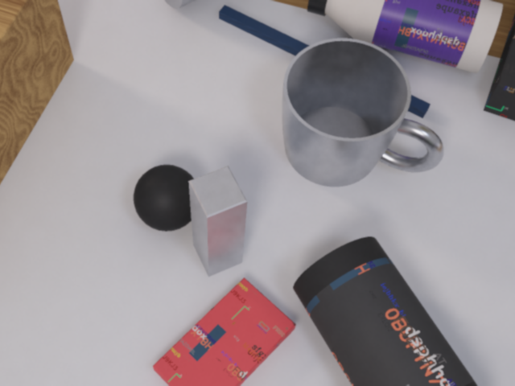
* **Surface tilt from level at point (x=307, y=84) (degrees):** 84
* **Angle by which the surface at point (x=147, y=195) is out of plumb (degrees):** 52
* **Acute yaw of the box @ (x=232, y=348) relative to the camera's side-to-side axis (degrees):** 47
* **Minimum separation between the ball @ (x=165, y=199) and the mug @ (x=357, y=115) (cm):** 6.6
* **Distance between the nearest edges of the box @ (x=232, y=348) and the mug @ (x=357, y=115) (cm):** 8.5
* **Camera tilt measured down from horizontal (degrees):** 62
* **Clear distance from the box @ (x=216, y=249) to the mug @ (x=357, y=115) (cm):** 6.0
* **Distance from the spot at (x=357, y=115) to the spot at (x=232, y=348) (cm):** 19.3
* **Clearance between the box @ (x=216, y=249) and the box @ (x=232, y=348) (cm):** 1.3
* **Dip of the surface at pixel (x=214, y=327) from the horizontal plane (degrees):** 0
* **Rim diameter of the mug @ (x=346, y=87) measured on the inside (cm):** 7.3
